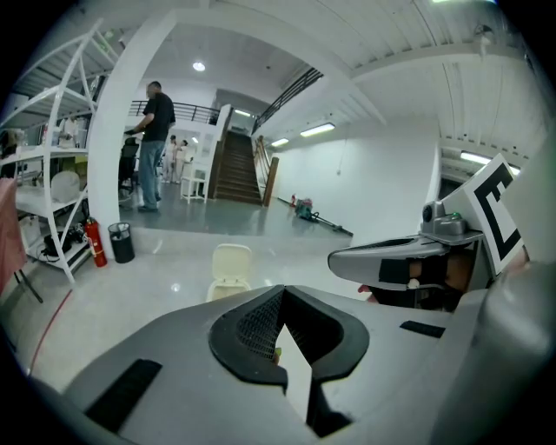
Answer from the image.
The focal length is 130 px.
Q: Is point <377, 190> at a shallower depth than point <167, 263>?
A: no
Q: Is point <372, 132> at a shallower depth than point <237, 271>?
A: no
Q: Is point <228, 248> at a shallower depth than point <350, 203>?
A: yes
